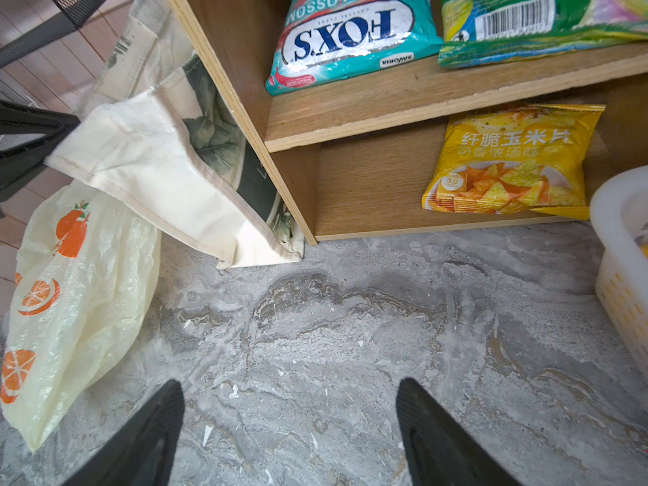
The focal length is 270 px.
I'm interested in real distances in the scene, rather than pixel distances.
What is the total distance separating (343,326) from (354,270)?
6.4cm

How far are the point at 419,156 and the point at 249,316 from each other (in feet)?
0.952

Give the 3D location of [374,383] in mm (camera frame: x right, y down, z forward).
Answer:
(47, 130, 280)

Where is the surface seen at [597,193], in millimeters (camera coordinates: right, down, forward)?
(179, -31, 206)

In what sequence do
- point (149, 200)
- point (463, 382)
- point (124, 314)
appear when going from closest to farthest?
1. point (149, 200)
2. point (463, 382)
3. point (124, 314)

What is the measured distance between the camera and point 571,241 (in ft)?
0.974

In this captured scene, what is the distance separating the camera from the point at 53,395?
264 millimetres

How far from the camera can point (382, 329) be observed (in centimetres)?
30.0

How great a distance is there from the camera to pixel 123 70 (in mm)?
253

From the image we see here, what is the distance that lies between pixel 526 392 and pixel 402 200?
20.1cm

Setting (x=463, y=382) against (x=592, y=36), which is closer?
(x=592, y=36)

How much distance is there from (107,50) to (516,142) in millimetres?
667

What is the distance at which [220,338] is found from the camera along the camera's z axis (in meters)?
0.339

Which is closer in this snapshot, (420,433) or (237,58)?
(420,433)

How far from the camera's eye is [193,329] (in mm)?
355

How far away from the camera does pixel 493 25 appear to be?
0.169 metres

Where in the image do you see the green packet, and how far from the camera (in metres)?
[550, 26], 0.165 metres

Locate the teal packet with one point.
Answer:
(351, 41)

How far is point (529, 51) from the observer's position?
173 millimetres
